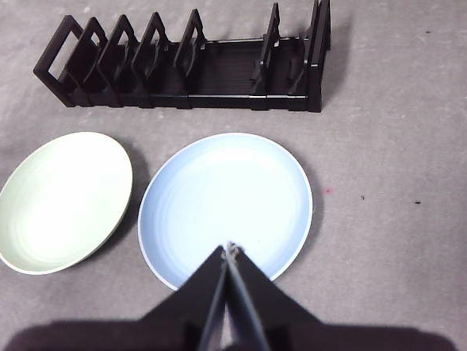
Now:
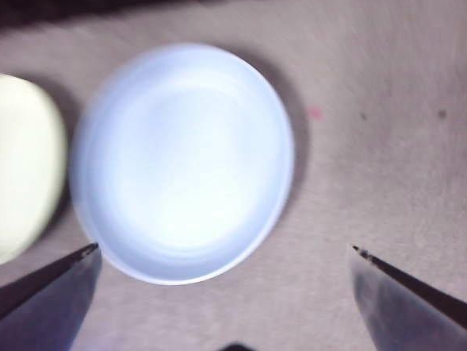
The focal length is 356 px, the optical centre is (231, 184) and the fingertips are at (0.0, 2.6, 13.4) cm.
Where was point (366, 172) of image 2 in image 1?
[364, 235]
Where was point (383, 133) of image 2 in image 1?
[377, 211]
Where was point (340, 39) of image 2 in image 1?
[349, 147]
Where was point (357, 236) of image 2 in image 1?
[355, 282]
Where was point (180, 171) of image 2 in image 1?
[222, 216]
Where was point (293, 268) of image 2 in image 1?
[304, 303]
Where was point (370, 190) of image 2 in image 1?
[365, 249]
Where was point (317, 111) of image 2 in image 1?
[329, 189]
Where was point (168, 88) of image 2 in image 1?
[222, 160]
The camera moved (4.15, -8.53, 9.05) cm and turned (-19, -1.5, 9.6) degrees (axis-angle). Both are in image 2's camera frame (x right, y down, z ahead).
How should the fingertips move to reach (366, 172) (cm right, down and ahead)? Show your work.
Same point in image 1: (364, 235)
Lens distortion: small
Without the rotation = (364, 235) rotated by (19, 1.5, -9.6) degrees = (374, 92)
Shift in y = 92 − 172 = -80 px
Pixels from centre = 92 − 184 = -92 px
Depth = (focal length × move down − pixels from centre × move ahead) ÷ shift = (356 × (-8.53) − (-92) × 9.05) ÷ (-80) = (-3036.68 − (-832.6)) ÷ (-80) = -2204.08 ÷ (-80) = 27.6 cm
Right of the camera = (x − centre x) × depth ÷ focal length = (366 − 231) × 27.6 ÷ 356 = 10.5 cm
Down from the camera = (y − centre y) × depth ÷ focal length = (172 − 184) × 27.6 ÷ 356 = -0.9 cm
From the fingertips = (right, down, depth) − fingertips = (10.5, -0.9, 27.6) − (0.0, 2.6, 13.4) = (10.5, -3.5, 14.2) cm
Between the fingers? no
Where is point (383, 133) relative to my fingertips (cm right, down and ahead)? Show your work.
Same point in image 1: (377, 211)
Lens distortion: small
Without the rotation = (377, 211) rotated by (19, 1.5, -9.6) degrees = (387, 63)
Shift in y = 63 − 133 = -70 px
Pixels from centre = 63 − 184 = -121 px
Depth = (focal length × move down − pixels from centre × move ahead) ÷ shift = (356 × (-8.53) − (-121) × 9.05) ÷ (-70) = (-3036.68 − (-1095.05)) ÷ (-70) = -1941.63 ÷ (-70) = 27.7 cm
Right of the camera = (x − centre x) × depth ÷ focal length = (383 − 231) × 27.7 ÷ 356 = 11.8 cm
Down from the camera = (y − centre y) × depth ÷ focal length = (133 − 184) × 27.7 ÷ 356 = -4.0 cm
From the fingertips = (right, down, depth) − fingertips = (11.8, -4.0, 27.7) − (0.0, 2.6, 13.4) = (11.8, -6.6, 14.3) cm
Between the fingers? no
